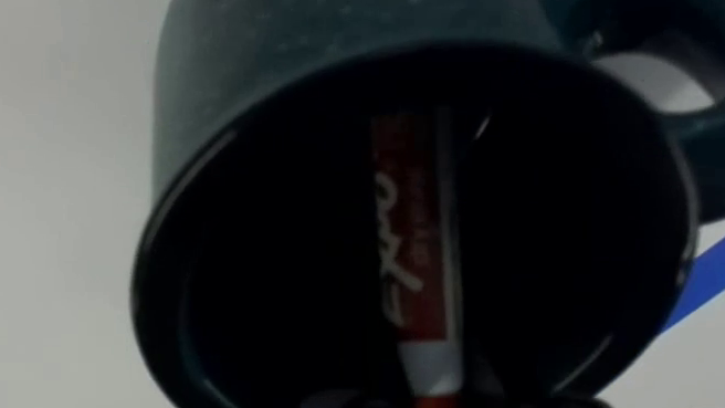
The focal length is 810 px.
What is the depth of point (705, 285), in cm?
29.2
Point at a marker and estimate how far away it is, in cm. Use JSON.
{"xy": [420, 262], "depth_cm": 15.6}
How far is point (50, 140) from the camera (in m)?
0.220
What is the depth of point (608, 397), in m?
0.330
